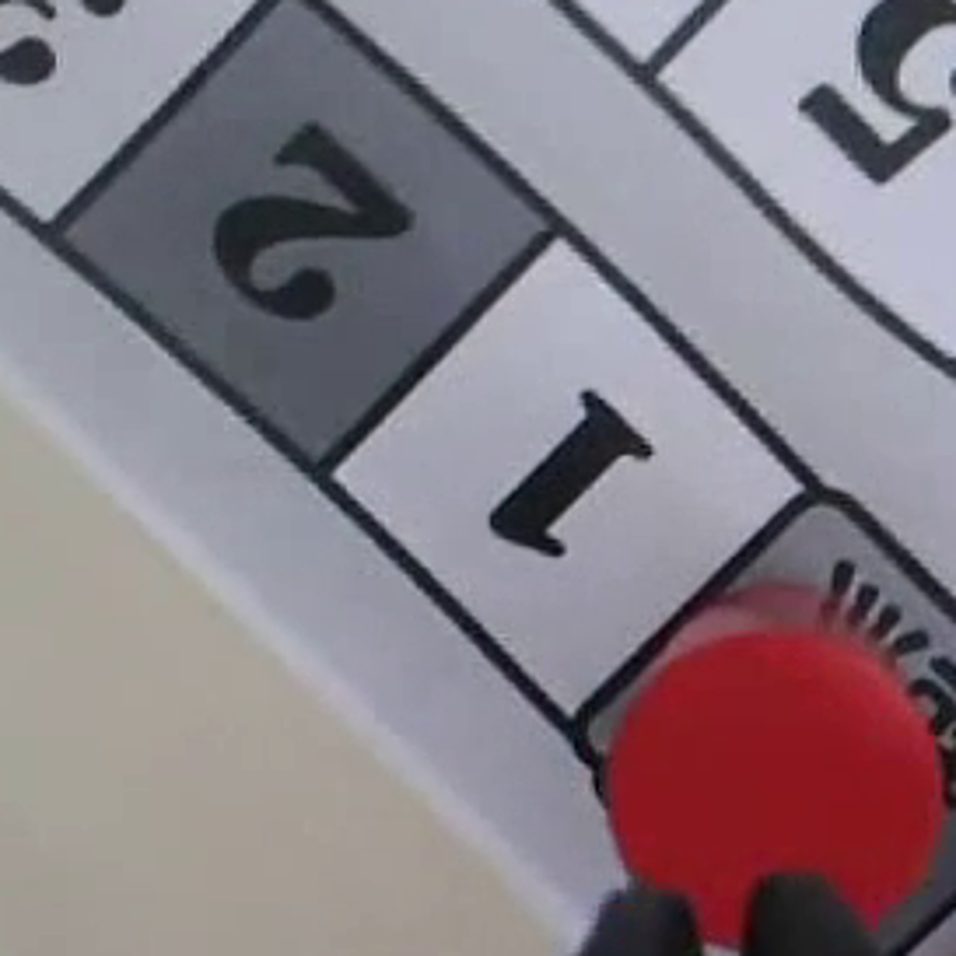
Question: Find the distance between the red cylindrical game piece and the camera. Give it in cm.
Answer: 17 centimetres

